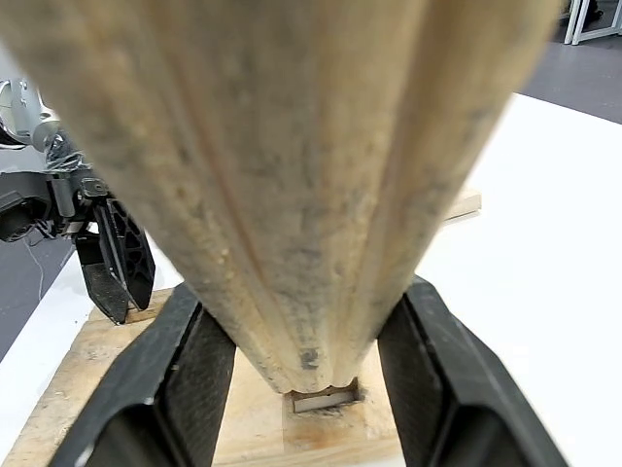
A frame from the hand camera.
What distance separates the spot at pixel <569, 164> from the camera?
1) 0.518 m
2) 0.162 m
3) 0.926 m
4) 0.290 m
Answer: 4
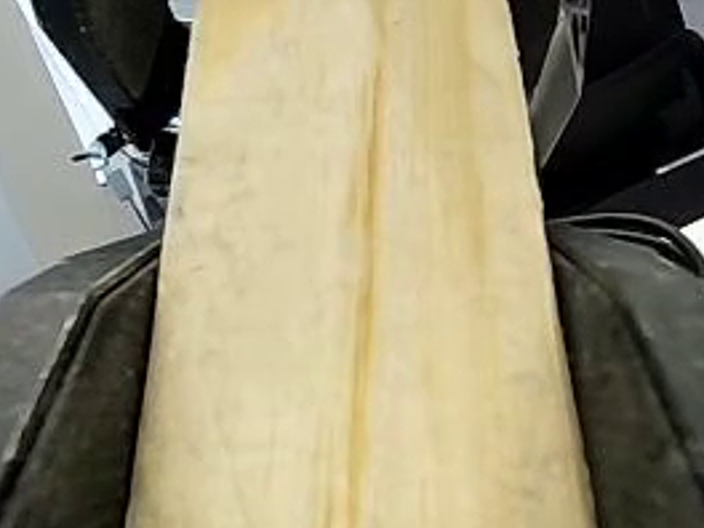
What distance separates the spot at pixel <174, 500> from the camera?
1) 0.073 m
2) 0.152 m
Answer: 1
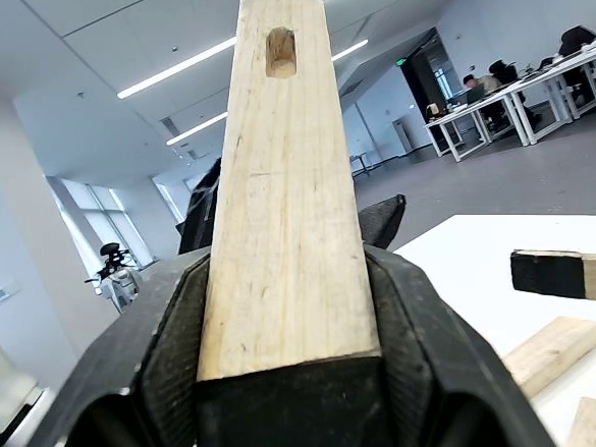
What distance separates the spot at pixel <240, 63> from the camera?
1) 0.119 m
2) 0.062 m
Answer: 1
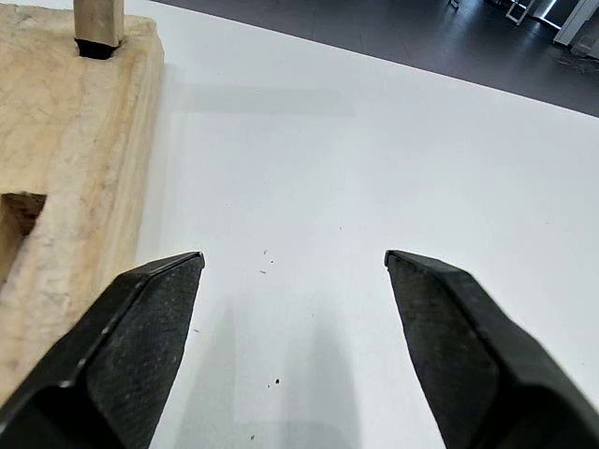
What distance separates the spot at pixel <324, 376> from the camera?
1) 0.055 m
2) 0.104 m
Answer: 2
